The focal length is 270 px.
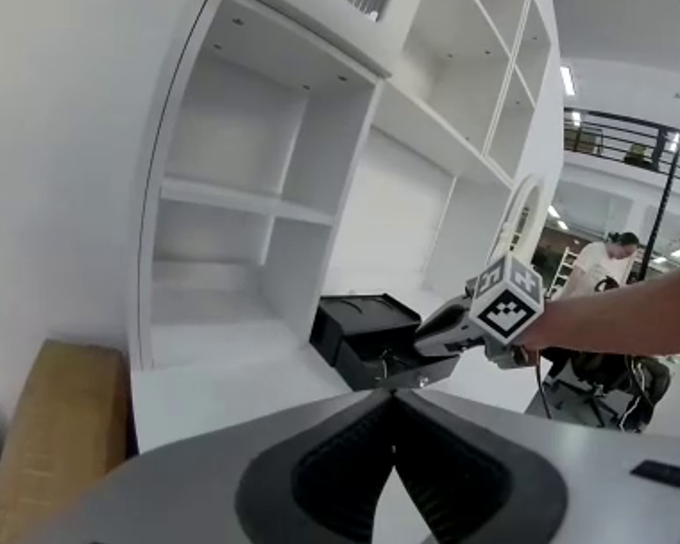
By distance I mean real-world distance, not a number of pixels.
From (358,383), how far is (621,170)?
4666 millimetres

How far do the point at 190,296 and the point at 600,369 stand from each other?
239.4 centimetres

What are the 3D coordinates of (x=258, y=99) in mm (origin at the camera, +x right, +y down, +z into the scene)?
(-177, -347, 495)

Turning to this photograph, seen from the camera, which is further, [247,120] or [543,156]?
[543,156]

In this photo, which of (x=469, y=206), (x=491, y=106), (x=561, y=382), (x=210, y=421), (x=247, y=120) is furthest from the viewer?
(x=561, y=382)

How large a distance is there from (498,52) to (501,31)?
0.364ft

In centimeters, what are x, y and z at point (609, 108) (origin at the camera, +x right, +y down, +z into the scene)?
(411.9, -261.3, 251.6)

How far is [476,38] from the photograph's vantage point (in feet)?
1.677

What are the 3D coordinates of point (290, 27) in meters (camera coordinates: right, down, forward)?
(-0.076, -0.308, 0.275)

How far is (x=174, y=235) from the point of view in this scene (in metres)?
0.516

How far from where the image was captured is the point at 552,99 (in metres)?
1.301

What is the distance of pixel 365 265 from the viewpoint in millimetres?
869

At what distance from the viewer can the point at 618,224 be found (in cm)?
280.4

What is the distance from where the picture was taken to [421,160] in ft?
2.729

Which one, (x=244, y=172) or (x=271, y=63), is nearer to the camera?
(x=271, y=63)

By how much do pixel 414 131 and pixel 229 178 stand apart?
1.457 feet

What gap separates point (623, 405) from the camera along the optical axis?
134.9 cm

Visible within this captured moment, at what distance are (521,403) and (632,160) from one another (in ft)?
15.688

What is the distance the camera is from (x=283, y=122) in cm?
54.2

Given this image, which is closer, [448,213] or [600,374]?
[448,213]

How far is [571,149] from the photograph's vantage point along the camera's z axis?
10.270 feet

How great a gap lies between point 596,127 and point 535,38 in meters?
4.170

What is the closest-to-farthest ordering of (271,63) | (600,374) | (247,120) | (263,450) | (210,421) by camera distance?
(263,450) → (210,421) → (271,63) → (247,120) → (600,374)
